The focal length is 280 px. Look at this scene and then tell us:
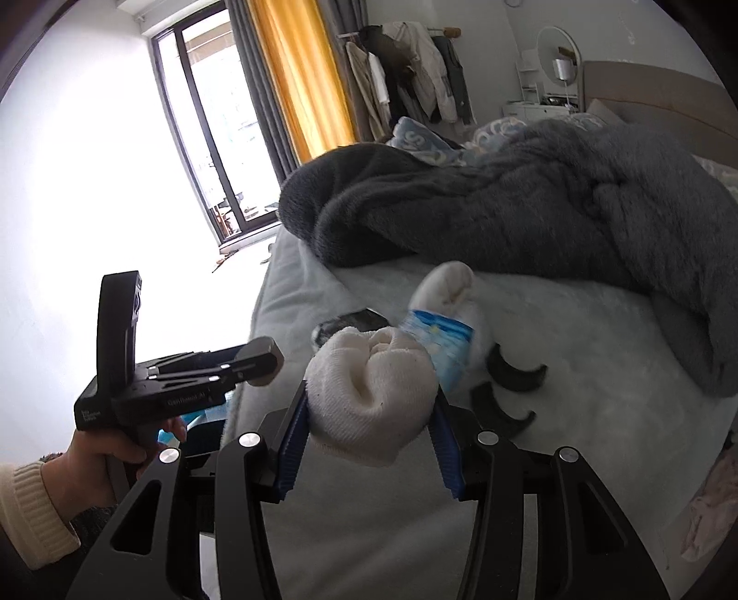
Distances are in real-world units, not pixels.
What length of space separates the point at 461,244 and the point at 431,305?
13.2 centimetres

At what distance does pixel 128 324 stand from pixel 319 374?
5.63 inches

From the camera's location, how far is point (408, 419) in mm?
94

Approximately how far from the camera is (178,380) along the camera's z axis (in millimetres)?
155

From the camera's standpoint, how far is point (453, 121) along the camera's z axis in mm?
1680

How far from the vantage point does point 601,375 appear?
0.175 metres

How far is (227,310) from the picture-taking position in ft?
4.555

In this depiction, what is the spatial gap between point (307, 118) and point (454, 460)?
2.053 metres

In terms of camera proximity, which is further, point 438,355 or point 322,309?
point 322,309

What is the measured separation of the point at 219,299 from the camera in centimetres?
152.6

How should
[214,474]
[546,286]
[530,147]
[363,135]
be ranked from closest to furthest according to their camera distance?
[214,474], [546,286], [530,147], [363,135]

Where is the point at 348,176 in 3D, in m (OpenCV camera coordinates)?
(-0.032, -0.214, 0.414)

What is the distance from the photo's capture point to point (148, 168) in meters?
1.249

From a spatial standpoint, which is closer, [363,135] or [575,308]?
[575,308]

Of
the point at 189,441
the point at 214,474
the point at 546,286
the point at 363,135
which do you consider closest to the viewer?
the point at 214,474

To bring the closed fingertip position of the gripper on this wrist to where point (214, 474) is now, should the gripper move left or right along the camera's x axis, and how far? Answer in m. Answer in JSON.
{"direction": "left", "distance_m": 0.045}

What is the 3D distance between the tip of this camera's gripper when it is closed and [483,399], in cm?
10.1

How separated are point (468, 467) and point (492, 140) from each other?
0.805m

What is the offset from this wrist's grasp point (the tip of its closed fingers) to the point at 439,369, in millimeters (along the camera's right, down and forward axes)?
(45, 2, 51)

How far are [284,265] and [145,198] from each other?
151.4 cm

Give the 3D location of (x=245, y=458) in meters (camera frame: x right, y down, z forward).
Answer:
(-0.036, 0.043, 0.068)

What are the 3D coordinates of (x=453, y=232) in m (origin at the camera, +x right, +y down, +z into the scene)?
(0.106, -0.098, 0.334)

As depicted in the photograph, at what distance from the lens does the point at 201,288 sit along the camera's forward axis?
173.6cm

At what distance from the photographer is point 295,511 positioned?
0.512ft

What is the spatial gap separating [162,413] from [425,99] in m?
2.224

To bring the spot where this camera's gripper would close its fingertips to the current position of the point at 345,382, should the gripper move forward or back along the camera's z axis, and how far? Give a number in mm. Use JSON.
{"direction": "back", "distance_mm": 28}
